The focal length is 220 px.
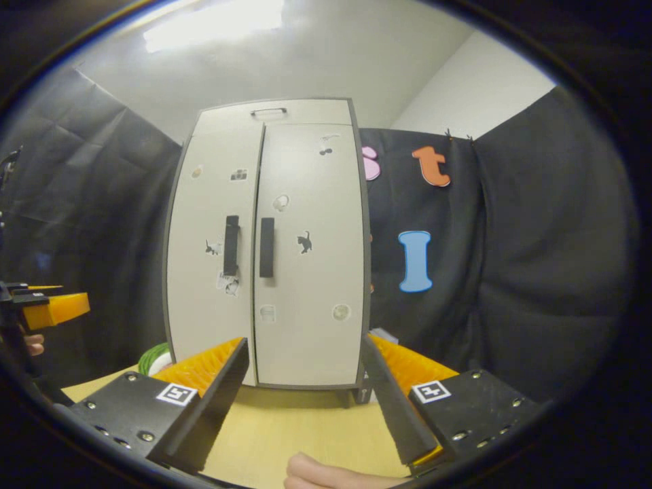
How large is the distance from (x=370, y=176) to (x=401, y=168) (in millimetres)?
185

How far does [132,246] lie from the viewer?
2.686 ft

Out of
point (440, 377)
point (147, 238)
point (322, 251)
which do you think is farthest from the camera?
point (147, 238)

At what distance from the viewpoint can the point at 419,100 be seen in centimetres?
151.4

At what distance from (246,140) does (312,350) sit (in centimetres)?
66.6

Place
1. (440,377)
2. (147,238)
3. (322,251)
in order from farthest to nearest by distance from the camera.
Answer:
(147,238) → (322,251) → (440,377)

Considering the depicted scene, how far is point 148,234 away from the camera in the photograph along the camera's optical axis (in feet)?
3.11

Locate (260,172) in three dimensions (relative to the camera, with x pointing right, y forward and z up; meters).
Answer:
(-0.170, 0.533, 0.219)

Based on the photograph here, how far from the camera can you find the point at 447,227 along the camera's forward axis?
0.98 metres

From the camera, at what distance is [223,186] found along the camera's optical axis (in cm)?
51.7

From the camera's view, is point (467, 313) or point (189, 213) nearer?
point (189, 213)

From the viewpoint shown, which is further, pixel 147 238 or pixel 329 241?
pixel 147 238

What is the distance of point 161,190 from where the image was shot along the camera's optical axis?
3.251ft

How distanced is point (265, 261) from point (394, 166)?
90.3 centimetres

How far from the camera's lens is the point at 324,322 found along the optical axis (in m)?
0.47

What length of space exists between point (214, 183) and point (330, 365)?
2.030ft

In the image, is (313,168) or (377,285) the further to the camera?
(377,285)

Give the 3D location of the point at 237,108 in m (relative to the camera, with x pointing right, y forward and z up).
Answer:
(-0.285, 0.560, 0.533)

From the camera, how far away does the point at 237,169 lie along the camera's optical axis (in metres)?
0.53

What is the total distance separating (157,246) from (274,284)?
97.2 cm

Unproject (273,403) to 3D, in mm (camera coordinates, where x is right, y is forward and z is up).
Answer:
(-150, 500, -573)

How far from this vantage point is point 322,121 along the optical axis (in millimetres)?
569

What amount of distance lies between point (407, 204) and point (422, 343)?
2.664ft
